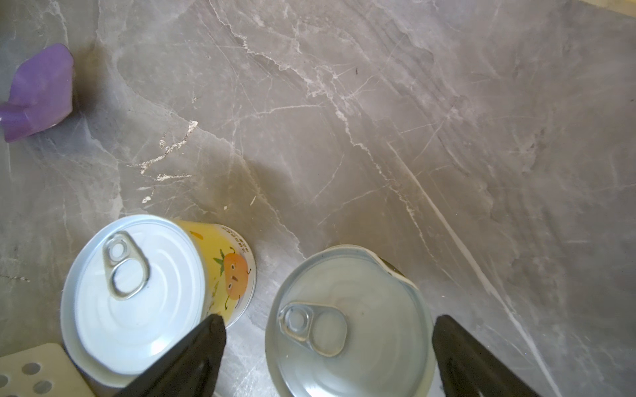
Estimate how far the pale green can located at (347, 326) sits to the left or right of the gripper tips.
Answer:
Right 9 mm
